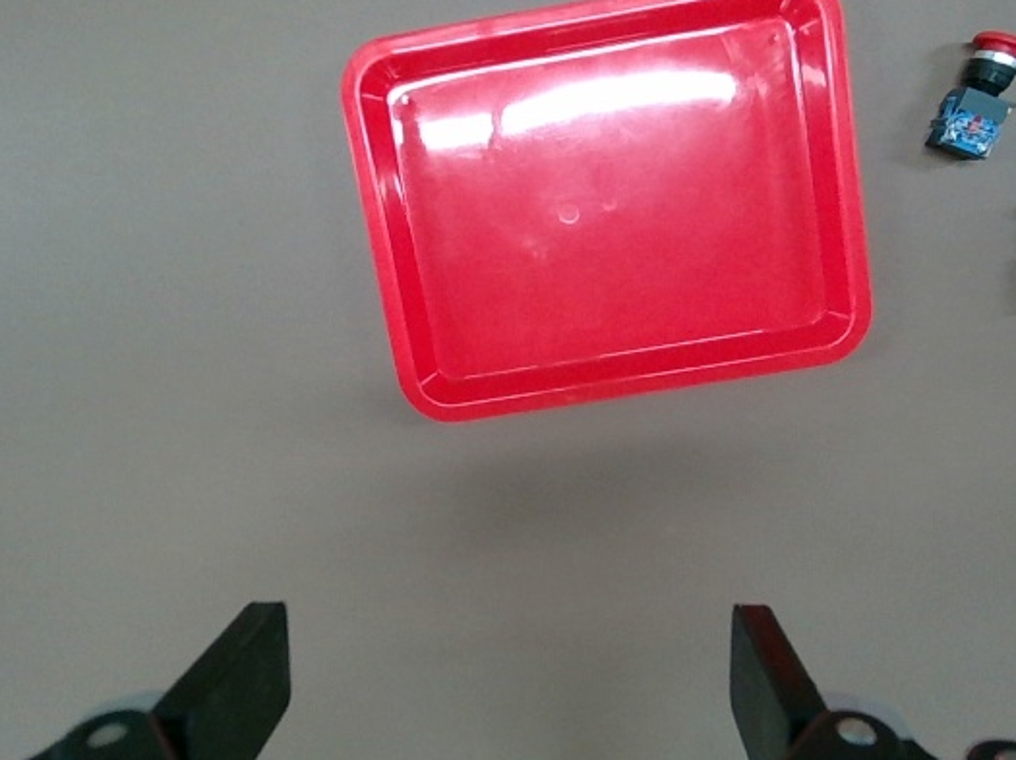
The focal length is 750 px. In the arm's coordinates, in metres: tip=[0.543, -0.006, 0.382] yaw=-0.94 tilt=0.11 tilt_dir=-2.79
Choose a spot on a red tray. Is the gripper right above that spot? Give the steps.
Red tray: at (612, 182)
Going straight down, the gripper lands at: (561, 321)
Gap right in the image ≈ 0.038 m
Gap up in the image ≈ 0.097 m
Image right, in the arm's axes = (cos(yaw), sin(yaw)) = (cos(-0.94), sin(-0.94)) = (0.590, -0.808)
Image up, in the arm's axes = (-sin(yaw), cos(yaw)) = (0.808, 0.590)
Move = gap right * image right + gap up * image up = 0.038 * (0.590, -0.808) + 0.097 * (0.808, 0.590) = (0.101, 0.027) m
Goal = tip + move = (0.543, -0.006) + (0.101, 0.027) = (0.644, 0.021) m
Length of the move = sqrt(0.101^2 + 0.027^2) = 0.105 m
Lined up (within 0.02 m)? 0.105 >= 0.02, so no
